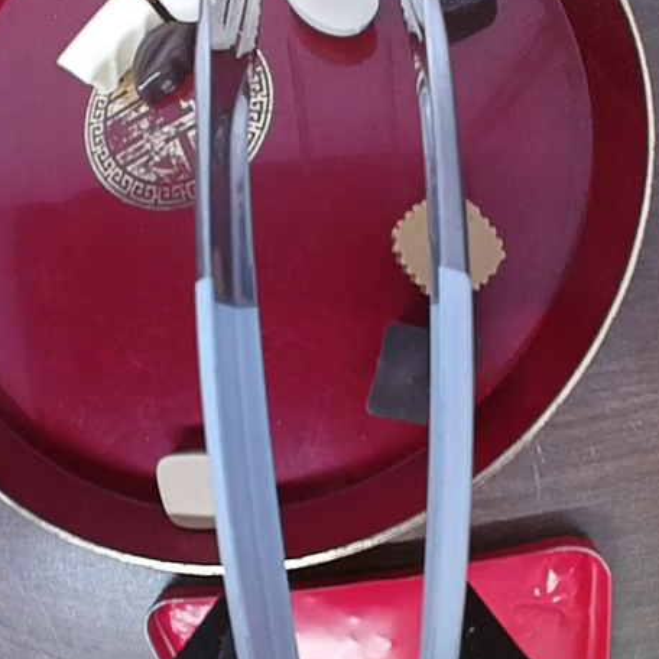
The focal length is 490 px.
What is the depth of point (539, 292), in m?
0.146
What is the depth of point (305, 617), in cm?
16.5
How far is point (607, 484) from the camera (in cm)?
15.5
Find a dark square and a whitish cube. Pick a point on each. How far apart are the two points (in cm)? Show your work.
Dark square: pixel (401, 373), depth ~ 13.4 cm
Whitish cube: pixel (185, 489), depth ~ 15.1 cm
Gap in the image plane ~ 7.9 cm
Depth gap = 15.1 - 13.4 = 1.7 cm
Straight-line distance = sqrt(gap in the image plane**2 + depth gap**2) = sqrt(7.9**2 + 1.7**2) = 8.1 cm
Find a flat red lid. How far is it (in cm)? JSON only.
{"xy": [551, 601], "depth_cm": 15.8}
